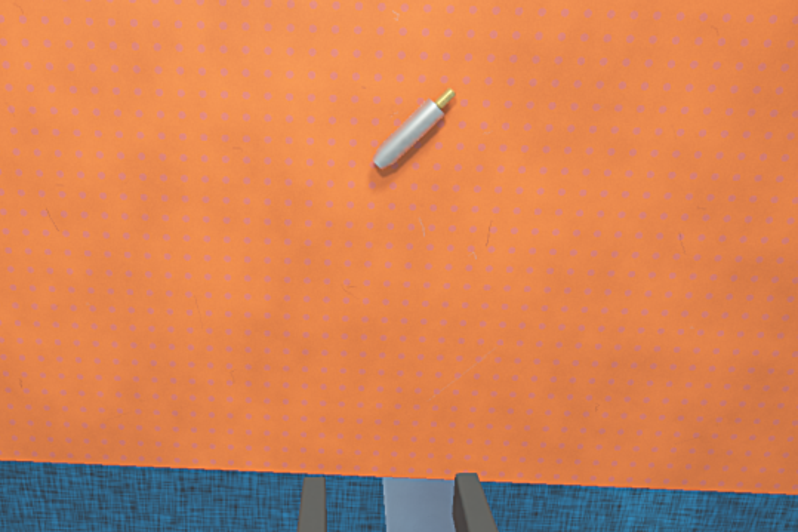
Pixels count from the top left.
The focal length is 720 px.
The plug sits 25.6 centimetres from the gripper's fingertips.
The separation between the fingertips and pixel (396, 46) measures 27.4 centimetres.
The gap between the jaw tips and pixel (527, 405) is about 31.6 centimetres.
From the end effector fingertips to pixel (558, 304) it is 29.8 centimetres.
